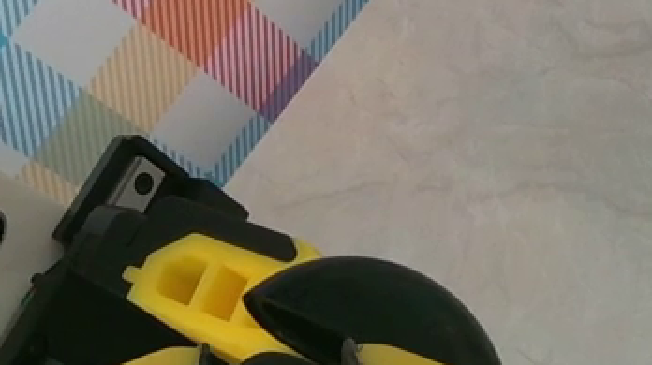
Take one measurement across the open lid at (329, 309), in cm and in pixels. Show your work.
Actual size ≈ 3.9 cm
Edge pixels: (244, 300), (480, 326)
Size in pixels = √((480 − 244)² + (326 − 300)²) = 237 px
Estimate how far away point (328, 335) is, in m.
0.115
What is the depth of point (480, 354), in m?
0.104
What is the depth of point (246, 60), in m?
0.796
